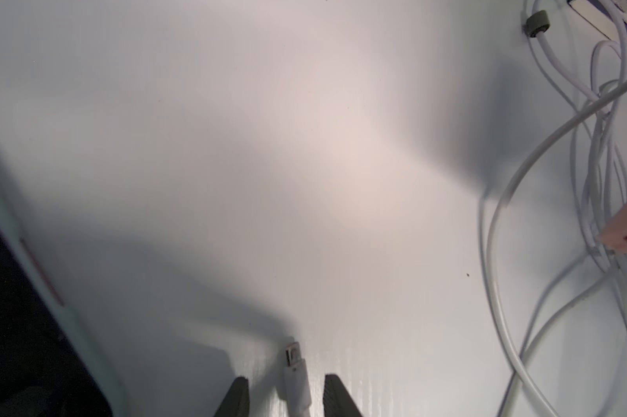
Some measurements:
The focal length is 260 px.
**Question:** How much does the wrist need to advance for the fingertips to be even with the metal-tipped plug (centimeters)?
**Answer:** 1.0

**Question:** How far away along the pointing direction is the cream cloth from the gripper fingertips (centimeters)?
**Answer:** No cream cloth in view.

